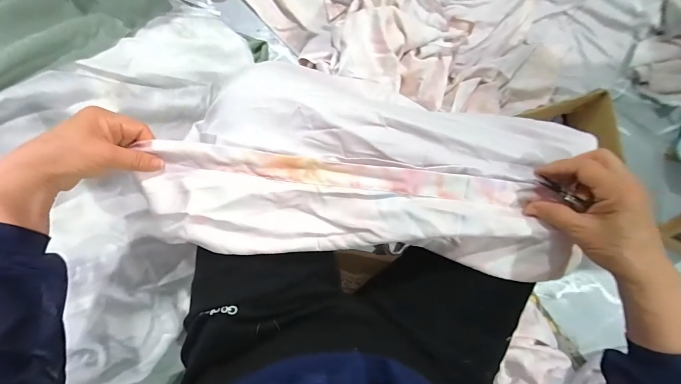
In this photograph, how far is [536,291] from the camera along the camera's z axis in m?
0.916

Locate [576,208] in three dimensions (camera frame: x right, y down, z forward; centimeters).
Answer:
(24.2, 1.7, 33.8)

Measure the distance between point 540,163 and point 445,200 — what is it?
108 mm

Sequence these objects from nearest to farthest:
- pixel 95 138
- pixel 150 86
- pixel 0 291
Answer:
1. pixel 0 291
2. pixel 95 138
3. pixel 150 86

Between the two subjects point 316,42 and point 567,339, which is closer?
point 316,42

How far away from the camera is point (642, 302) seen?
300 millimetres

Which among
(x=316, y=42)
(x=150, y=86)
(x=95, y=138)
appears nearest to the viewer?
(x=95, y=138)

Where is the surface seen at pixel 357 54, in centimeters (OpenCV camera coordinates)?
(3.5, -29.0, 69.3)

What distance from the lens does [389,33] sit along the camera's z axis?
2.351 ft

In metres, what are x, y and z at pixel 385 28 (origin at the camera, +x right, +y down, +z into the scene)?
(0.097, -0.355, 0.717)

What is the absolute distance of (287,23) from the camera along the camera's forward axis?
831 mm

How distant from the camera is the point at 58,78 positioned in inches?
20.70

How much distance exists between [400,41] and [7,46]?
672 mm

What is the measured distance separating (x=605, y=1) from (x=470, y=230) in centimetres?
87.8

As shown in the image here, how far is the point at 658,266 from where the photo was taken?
28.4 centimetres

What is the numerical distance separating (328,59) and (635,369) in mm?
672

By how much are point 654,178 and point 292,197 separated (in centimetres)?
103.9

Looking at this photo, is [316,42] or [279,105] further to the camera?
[316,42]

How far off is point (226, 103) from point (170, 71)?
0.386 meters

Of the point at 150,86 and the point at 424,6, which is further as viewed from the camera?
the point at 424,6

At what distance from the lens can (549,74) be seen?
826mm

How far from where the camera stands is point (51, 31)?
1.754ft

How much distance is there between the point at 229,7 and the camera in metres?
0.839
